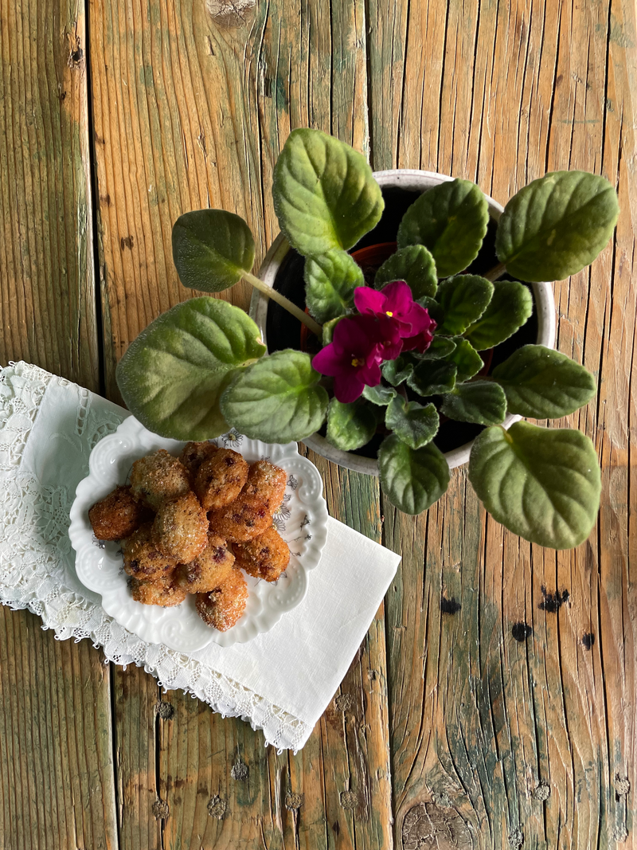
**Question:** what is distance of the african violet plant at pixel x=389, y=337 to the camera
Measure in inches. Use a full sentence.
**Answer:** The photo places the african violet plant at pixel x=389, y=337 at a depth of 16.1 inches.

**Question:** Am I right that the fried dough ball at pixel x=181, y=528 is closer to the camera than the fuzzy green leaf at pixel x=188, y=367, or not? True or false?
**Answer:** False

**Question:** Kindly provide the distance between the white ceramic planter at pixel x=420, y=186 and the white ceramic plate at pixel x=183, y=616. Measure in inches. Use a full sentence.
**Answer:** In the real scene, the white ceramic planter at pixel x=420, y=186 and the white ceramic plate at pixel x=183, y=616 are separated by 11.8 inches, point to point.

